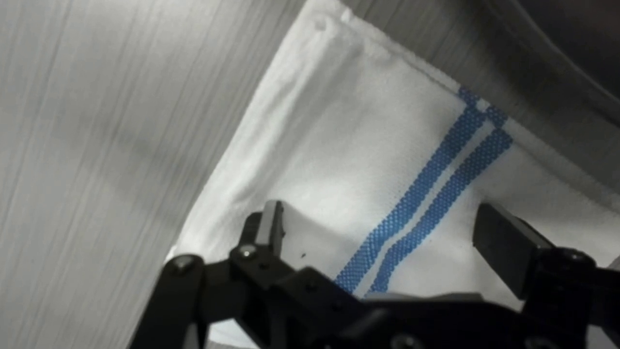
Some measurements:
Work out how far the spot at (x=388, y=16) is from the camera's viewpoint.
13.6 centimeters
Can you tell how far the spot at (x=346, y=20) is from the camera?
13.4 centimeters
Camera distance of the spot at (x=432, y=57)?
14.1 centimeters
Give me the range from the camera to the spot at (x=432, y=18).
13.6 centimeters
